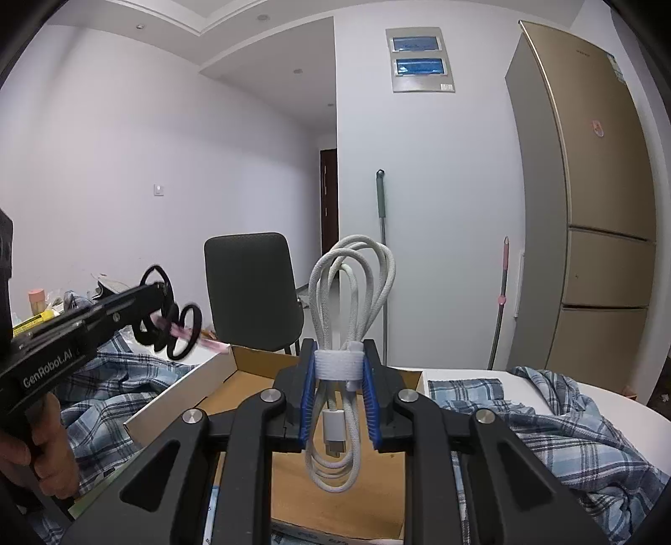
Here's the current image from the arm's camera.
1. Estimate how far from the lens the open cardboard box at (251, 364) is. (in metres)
0.307 metres.
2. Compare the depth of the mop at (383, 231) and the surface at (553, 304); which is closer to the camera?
The surface at (553, 304).
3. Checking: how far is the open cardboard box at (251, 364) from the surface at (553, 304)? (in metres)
0.941 metres.
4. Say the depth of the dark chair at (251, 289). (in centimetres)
99.9 centimetres.
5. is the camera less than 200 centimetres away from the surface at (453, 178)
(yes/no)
Yes.
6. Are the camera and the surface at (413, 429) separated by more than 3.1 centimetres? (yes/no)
Yes.
